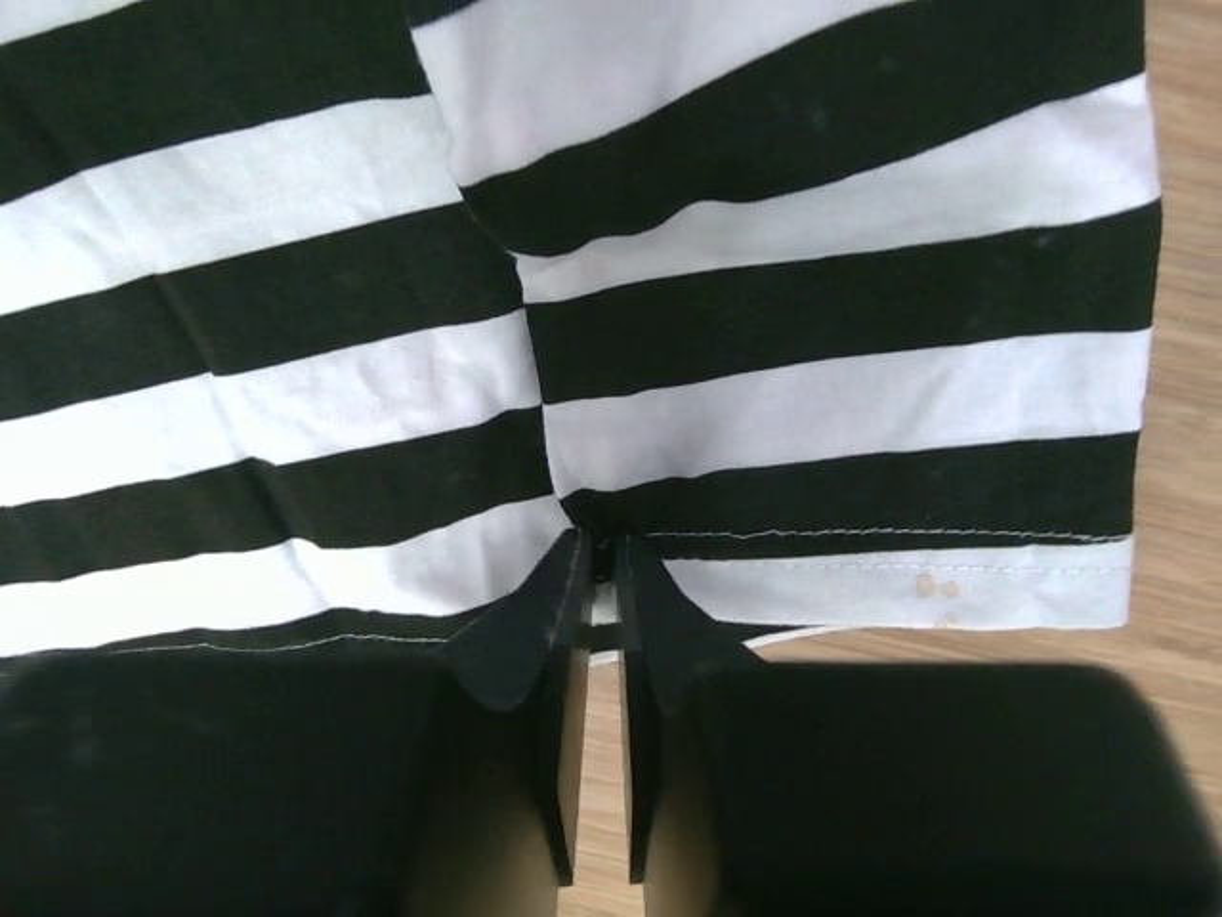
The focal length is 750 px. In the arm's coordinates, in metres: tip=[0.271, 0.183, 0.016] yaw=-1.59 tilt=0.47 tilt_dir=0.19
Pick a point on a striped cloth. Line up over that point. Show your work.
Striped cloth: at (388, 295)
Spot straight below the gripper: (599, 548)
Offset right in the image: about -0.037 m
Offset up in the image: about 0.050 m
Image right, in the arm's axes = (cos(yaw), sin(yaw)) = (cos(-1.59), sin(-1.59)) = (-0.019, -1.000)
Image up, in the arm's axes = (-sin(yaw), cos(yaw)) = (1.000, -0.019)
Move = offset right * image right + offset up * image up = -0.037 * (-0.019, -1.000) + 0.050 * (1.000, -0.019) = (0.051, 0.036) m
Target = tip + move = (0.271, 0.183) + (0.051, 0.036) = (0.322, 0.219) m
Distance to move = sqrt(0.051^2 + 0.036^2) = 0.062 m
Lined up before moving (within 0.02 m)? 0.062 >= 0.02, so no
